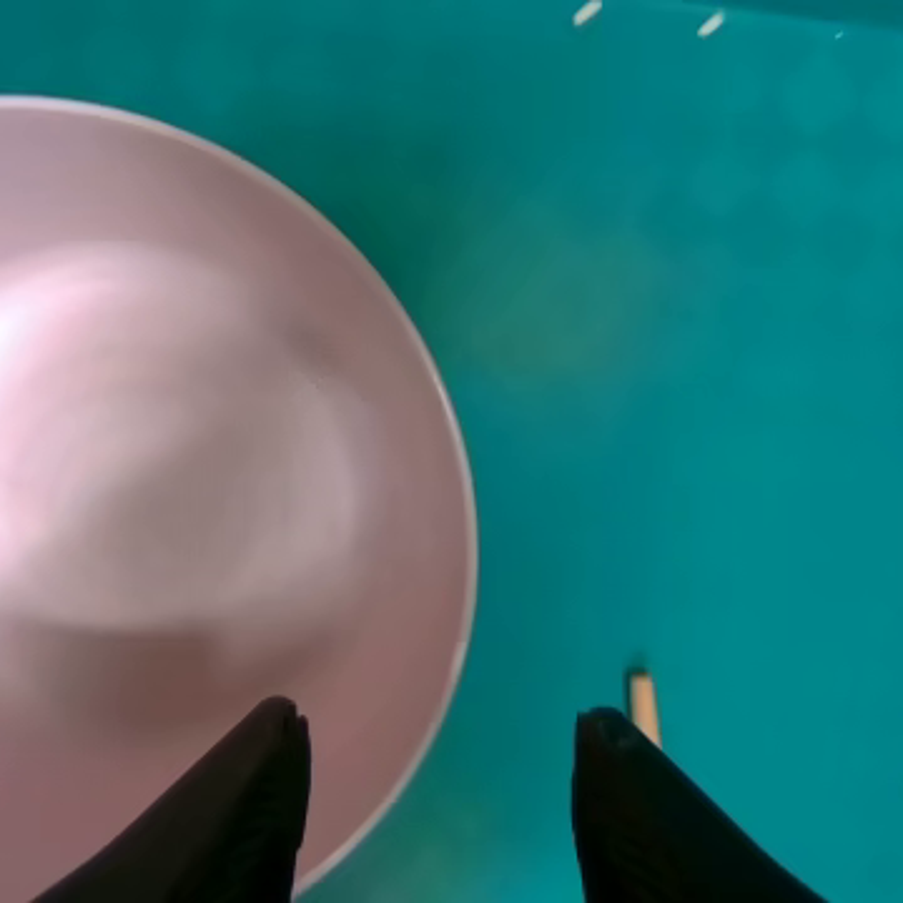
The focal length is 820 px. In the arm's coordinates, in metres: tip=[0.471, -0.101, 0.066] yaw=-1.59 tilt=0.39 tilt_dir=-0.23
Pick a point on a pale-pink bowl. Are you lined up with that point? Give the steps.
Pale-pink bowl: at (41, 477)
Where the gripper would land: (423, 673)
Error right in the image: about -0.066 m
Error up in the image: about 0.025 m
Image right, in the arm's axes = (cos(yaw), sin(yaw)) = (cos(-1.59), sin(-1.59)) = (-0.019, -1.000)
Image up, in the arm's axes = (-sin(yaw), cos(yaw)) = (1.000, -0.019)
Move = error right * image right + error up * image up = -0.066 * (-0.019, -1.000) + 0.025 * (1.000, -0.019) = (0.026, 0.066) m
New position = tip + move = (0.471, -0.101) + (0.026, 0.066) = (0.497, -0.035) m
Distance to move = sqrt(0.026^2 + 0.066^2) = 0.071 m
Lined up (within 0.02 m)? 0.071 >= 0.02, so no
